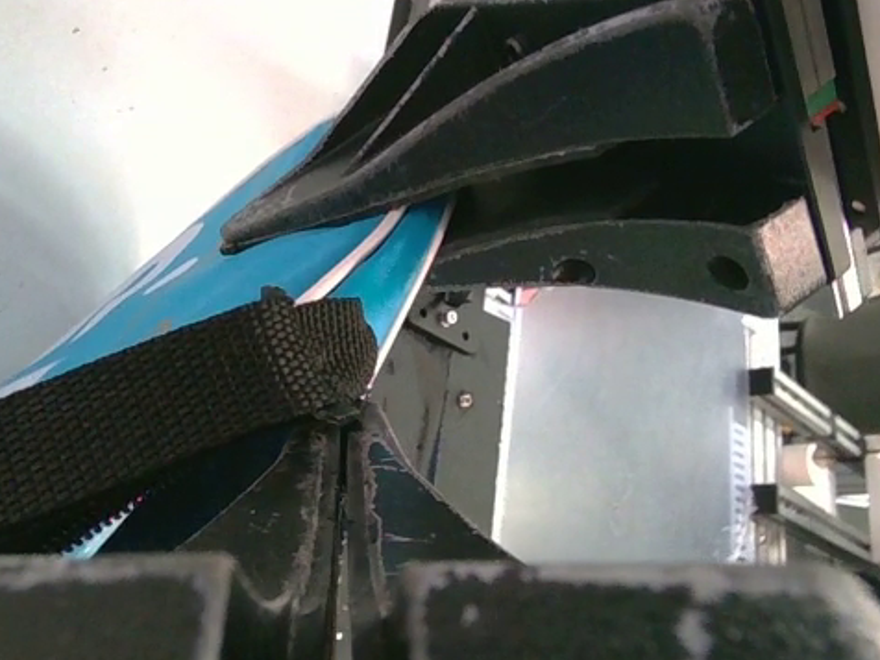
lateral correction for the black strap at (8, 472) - Left
